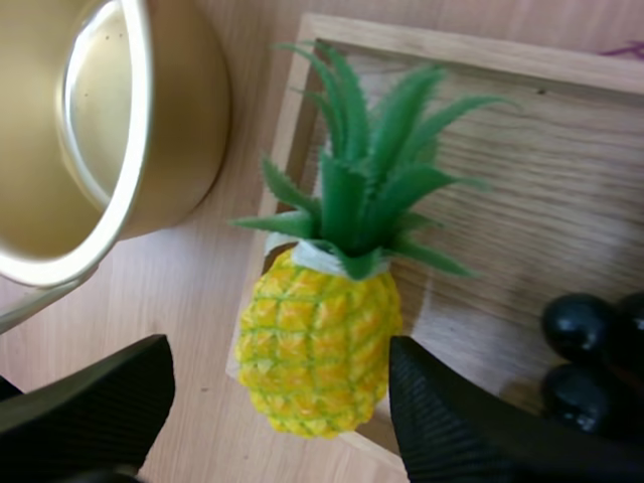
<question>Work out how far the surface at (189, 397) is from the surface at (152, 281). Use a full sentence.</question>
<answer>In the real scene, the surface at (189, 397) and the surface at (152, 281) are separated by 7.5 centimeters, point to point.</answer>
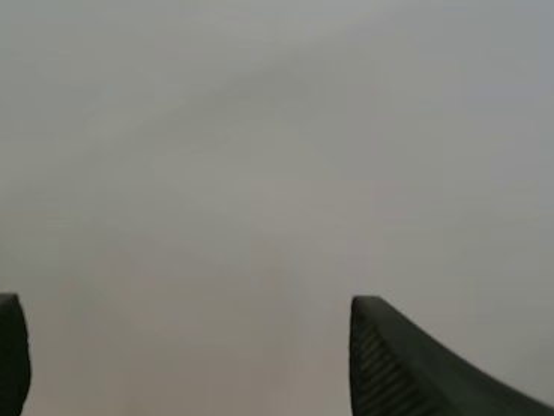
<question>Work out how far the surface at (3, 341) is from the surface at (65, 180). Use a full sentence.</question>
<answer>In the real scene, the surface at (3, 341) and the surface at (65, 180) are separated by 18.2 centimeters, point to point.</answer>
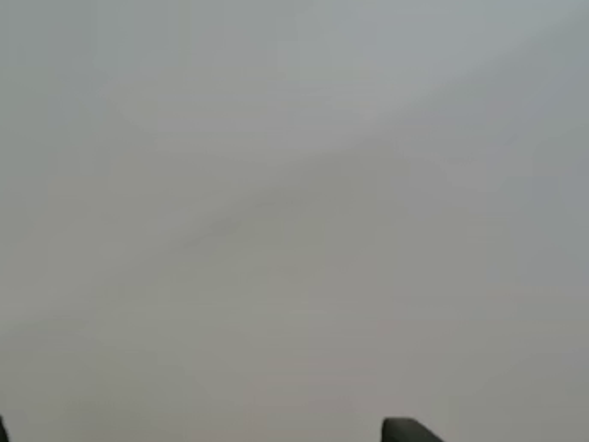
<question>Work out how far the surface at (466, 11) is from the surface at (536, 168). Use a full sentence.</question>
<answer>In the real scene, the surface at (466, 11) and the surface at (536, 168) are separated by 6.2 centimeters, point to point.</answer>
